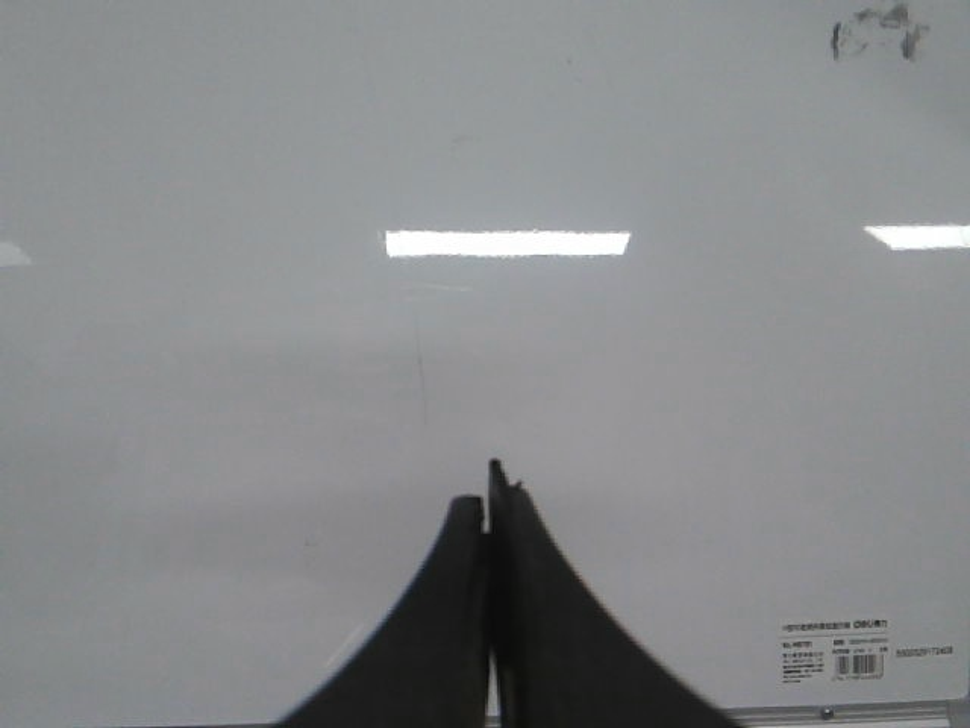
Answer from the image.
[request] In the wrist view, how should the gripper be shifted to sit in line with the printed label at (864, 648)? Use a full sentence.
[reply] Relative to where the gripper currently aims, the printed label at (864, 648) lies 16 cm to the right and 16 cm down.
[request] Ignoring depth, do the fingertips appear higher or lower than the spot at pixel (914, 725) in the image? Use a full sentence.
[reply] In the image, the fingertips appear higher than the spot at pixel (914, 725).
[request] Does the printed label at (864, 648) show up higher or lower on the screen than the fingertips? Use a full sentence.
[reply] The printed label at (864, 648) is lower in the photo.
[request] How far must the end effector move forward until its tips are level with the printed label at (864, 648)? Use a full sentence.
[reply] Along the tool axis, the printed label at (864, 648) sits beyond the tool tip by 16 cm.
